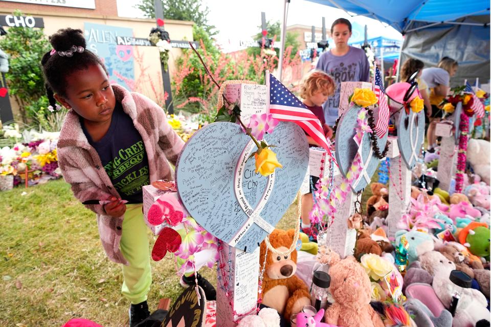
**Question:** Find out if the point at (83, 63) is farther than 40 cm from the camera
**Answer:** Yes.

**Question:** What's the straight distance from the pink stuffed animal located at (463, 211) over to the teal stuffed animal located at (415, 243)?
**Answer:** Straight-line distance, the pink stuffed animal located at (463, 211) to the teal stuffed animal located at (415, 243): 72.1 cm.

**Question:** So is the teal stuffed animal located at (415, 243) further from the camera than 350 cm, would you say?
**Answer:** No.

**Question:** how far away is the brown teddy bear located at (283, 277) from the camera in this shot
**Answer:** The z-distance from the camera to the brown teddy bear located at (283, 277) is 105.4 cm.

**Question:** What's the distance to the pink stuffed animal located at (463, 211) from the camera position?
**Answer:** The distance between the lens and the pink stuffed animal located at (463, 211) is 191.2 cm.

**Question:** Which of these two is further from the camera: the point at (235, 146), the point at (344, 58)?
**Answer:** Between the point at (344, 58) and the point at (235, 146), the one that lies farther from the camera is the point at (344, 58).

**Question:** What's the range from the camera to the point at (193, 149)?
**Answer:** The z-distance from the camera to the point at (193, 149) is 66.5 cm.

